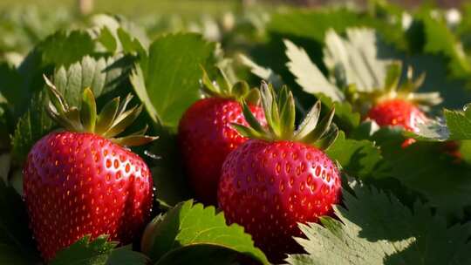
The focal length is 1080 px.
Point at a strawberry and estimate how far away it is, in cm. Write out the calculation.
Position in the image: (87, 177)
Opposite edges: (52, 257), (91, 91)
Size in pixels = sqrt((91 - 52)^2 + (257 - 91)^2) = 171 px
Actual size ≈ 4.8 cm
Distance from the camera = focal length * actual size / size in pixels = 1080 * 4.8 / 171 = 30.3 cm
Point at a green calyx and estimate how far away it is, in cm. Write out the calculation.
Position in the image: (95, 120)
Opposite edges: (49, 102), (157, 137)
Size in pixels = sqrt((157 - 49)^2 + (137 - 102)^2) = 114 px
Actual size ≈ 3.3 cm
Distance from the camera = focal length * actual size / size in pixels = 1080 * 3.3 / 114 = 31.3 cm
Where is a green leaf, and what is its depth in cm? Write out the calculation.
Position in the image: (71, 93)
Opposite edges: (11, 142), (120, 56)
Size in pixels = sqrt((120 - 11)^2 + (142 - 56)^2) = 139 px
Actual size ≈ 4.3 cm
Distance from the camera = focal length * actual size / size in pixels = 1080 * 4.3 / 139 = 33.4 cm
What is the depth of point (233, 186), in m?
0.300
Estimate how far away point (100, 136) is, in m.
0.312
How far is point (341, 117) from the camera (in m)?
0.348
